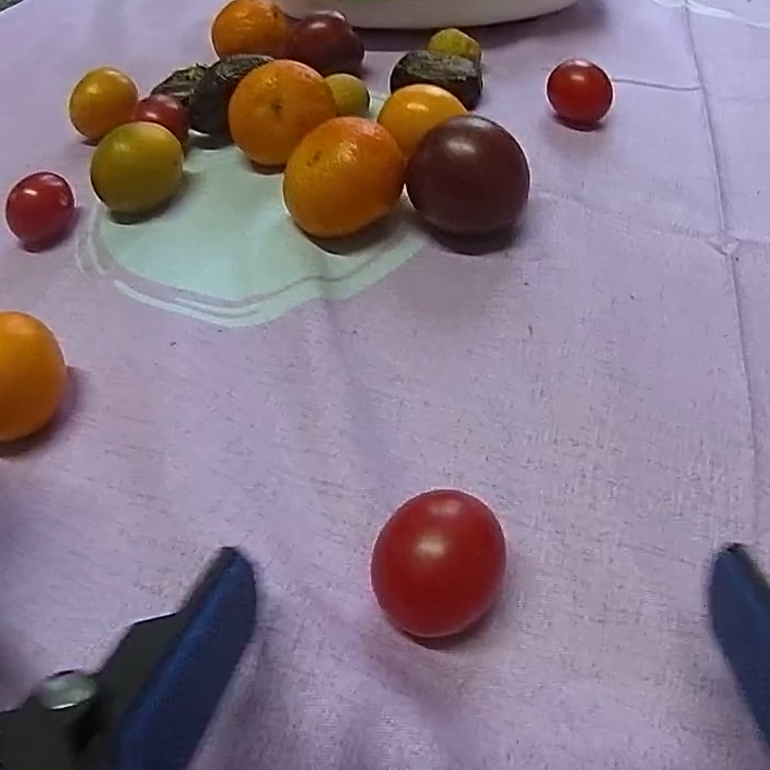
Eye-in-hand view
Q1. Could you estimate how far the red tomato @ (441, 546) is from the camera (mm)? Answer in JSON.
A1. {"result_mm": 126}

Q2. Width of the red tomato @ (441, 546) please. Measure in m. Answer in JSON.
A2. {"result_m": 0.027}

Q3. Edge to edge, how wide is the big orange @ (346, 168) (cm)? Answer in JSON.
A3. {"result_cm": 4.2}

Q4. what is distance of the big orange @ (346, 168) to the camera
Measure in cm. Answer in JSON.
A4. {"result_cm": 20.5}

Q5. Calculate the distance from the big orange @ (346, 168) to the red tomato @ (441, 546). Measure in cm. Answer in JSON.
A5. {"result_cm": 13.2}

